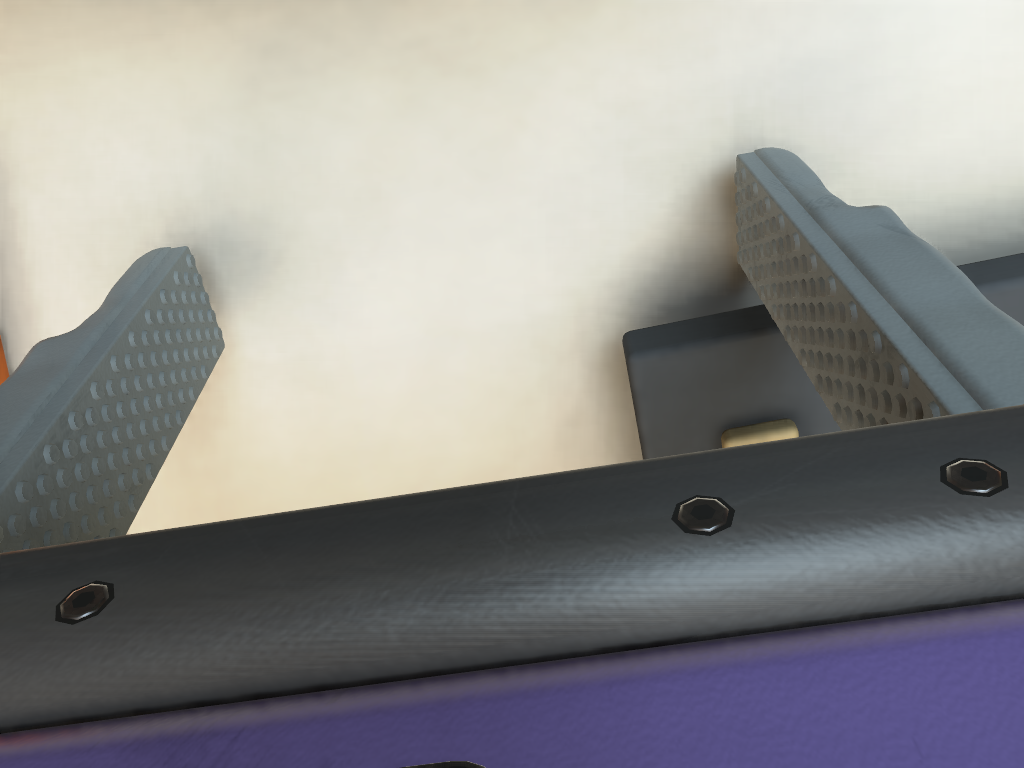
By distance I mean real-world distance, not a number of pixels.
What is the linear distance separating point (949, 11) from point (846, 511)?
0.468ft

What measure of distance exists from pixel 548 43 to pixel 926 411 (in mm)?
108

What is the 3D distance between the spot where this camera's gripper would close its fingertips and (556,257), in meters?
0.022

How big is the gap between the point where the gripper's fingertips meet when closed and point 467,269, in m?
0.013

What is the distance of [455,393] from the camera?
21.4 centimetres

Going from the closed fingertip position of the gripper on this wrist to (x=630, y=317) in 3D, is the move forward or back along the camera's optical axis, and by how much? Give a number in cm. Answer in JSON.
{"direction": "forward", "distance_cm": 2.0}

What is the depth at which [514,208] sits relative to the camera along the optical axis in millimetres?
189

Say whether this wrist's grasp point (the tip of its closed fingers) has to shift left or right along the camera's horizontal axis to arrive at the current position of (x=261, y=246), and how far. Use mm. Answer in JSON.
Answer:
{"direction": "left", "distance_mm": 45}

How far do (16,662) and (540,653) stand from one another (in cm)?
4.0

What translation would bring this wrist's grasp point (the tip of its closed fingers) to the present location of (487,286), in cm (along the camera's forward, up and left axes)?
(1.5, -0.5, -0.4)

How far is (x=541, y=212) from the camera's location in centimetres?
19.0

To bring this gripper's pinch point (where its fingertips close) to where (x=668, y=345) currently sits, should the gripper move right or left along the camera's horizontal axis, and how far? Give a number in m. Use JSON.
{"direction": "right", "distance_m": 0.042}

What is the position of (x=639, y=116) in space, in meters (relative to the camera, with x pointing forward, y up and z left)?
(0.179, 0.054, -0.026)

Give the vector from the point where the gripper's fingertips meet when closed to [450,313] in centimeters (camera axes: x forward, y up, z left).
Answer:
(1.9, -1.1, 0.5)

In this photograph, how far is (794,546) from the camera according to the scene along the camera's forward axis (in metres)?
0.065

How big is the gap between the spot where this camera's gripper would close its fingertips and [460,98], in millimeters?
31

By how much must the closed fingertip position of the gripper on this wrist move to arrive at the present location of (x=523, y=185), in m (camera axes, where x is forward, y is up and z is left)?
(0.003, 0.015, -0.012)

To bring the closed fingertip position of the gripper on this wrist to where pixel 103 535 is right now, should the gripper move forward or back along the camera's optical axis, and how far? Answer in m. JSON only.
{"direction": "back", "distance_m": 0.051}

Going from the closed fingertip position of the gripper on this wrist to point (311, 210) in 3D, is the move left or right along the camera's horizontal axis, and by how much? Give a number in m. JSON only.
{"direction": "left", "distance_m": 0.033}

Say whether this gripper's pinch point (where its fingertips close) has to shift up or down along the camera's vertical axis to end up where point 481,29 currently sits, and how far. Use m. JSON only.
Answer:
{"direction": "up", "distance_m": 0.041}
